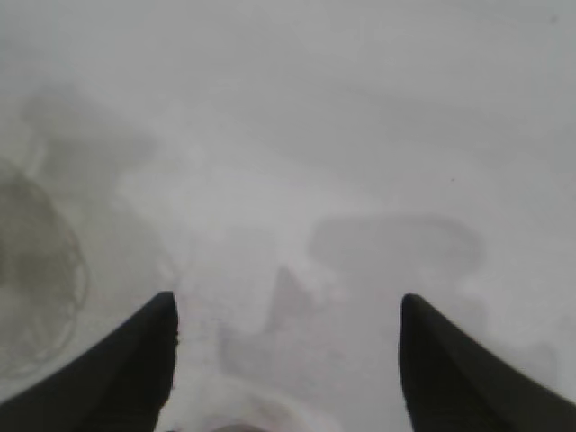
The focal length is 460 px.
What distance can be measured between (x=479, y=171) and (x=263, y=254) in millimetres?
118

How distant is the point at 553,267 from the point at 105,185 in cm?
24.3

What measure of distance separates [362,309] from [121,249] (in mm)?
139

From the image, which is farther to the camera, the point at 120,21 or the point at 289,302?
the point at 120,21

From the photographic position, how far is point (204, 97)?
0.905 feet

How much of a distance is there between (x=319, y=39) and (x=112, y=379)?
9.13 inches

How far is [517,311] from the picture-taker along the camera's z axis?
216mm

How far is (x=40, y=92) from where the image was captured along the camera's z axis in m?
0.302

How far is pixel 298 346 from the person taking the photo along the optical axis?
23.3cm

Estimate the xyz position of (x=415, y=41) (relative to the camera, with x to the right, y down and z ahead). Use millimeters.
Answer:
(68, -90, 255)

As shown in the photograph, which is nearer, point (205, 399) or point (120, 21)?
point (205, 399)

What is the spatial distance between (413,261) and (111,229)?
0.170 metres

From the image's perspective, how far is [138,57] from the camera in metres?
0.293

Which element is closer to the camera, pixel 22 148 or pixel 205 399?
pixel 205 399

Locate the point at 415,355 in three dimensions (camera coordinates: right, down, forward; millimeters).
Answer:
(29, 35, 108)

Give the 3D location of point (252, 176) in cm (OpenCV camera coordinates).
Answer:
(-2.2, -1.6, 25.8)

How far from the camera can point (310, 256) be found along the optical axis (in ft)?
0.791

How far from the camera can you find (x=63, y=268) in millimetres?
271

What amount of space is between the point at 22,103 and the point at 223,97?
0.454 ft

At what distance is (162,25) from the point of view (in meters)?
0.294

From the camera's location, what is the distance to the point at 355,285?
0.233 metres
